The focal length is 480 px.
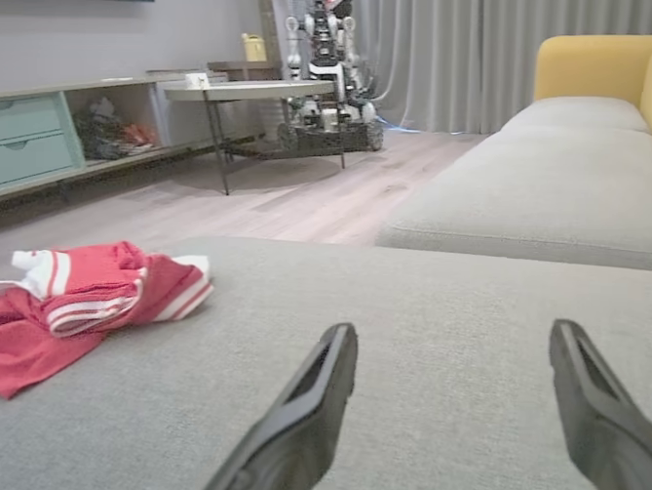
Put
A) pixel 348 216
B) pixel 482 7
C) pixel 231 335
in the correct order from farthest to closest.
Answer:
pixel 482 7 > pixel 348 216 > pixel 231 335

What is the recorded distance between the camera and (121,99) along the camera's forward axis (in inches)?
110.22

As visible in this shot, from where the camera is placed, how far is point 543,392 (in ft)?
0.964

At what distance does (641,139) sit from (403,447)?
1.354 meters

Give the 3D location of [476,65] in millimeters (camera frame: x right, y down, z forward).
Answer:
(1142, -1382, 3621)

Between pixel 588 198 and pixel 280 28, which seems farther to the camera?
pixel 280 28

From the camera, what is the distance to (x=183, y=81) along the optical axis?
8.590 feet

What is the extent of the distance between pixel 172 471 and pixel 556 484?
0.726ft

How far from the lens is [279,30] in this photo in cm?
370.2

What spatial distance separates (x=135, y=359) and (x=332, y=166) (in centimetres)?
250.1

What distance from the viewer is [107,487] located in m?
0.312

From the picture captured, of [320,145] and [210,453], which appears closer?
[210,453]

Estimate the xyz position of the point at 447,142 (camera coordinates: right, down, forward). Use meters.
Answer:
(0.864, -0.736, 3.405)

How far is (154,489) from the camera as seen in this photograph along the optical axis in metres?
0.302

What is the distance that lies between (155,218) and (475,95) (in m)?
2.588

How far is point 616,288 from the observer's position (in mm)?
410

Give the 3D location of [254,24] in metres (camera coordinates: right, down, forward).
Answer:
(-0.482, -1.558, 3.683)

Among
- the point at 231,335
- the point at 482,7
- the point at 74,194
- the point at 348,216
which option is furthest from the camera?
the point at 482,7

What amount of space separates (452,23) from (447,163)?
4.899ft

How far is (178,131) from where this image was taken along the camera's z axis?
2.830 m

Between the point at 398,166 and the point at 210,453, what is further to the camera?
the point at 398,166

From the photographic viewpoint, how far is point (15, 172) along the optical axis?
2255 millimetres

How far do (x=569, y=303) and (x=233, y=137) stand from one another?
3.244 m
